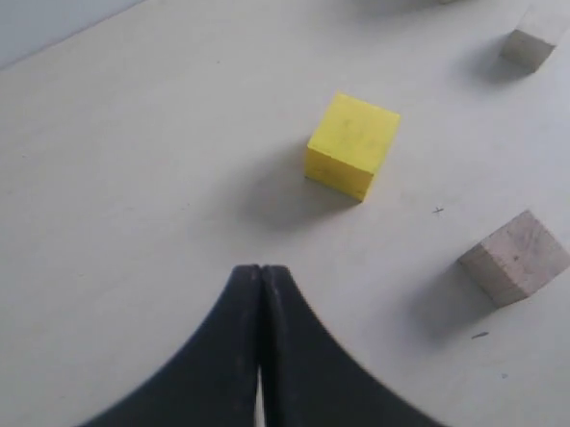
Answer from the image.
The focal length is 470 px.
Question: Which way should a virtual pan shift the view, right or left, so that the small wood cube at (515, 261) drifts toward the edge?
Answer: left

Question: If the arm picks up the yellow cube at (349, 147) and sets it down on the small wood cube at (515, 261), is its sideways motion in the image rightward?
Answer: yes

